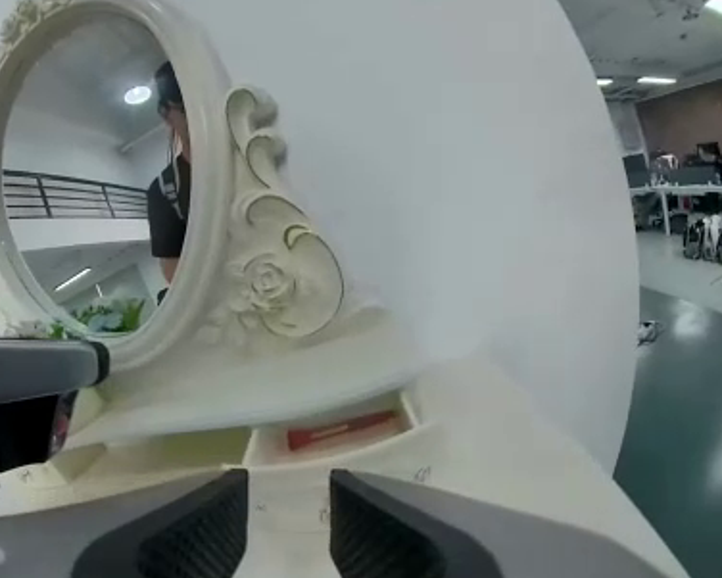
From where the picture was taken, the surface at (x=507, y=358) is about 40.9 centimetres away.
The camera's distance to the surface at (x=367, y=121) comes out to 33.0 centimetres.
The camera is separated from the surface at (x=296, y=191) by 32.7 centimetres.
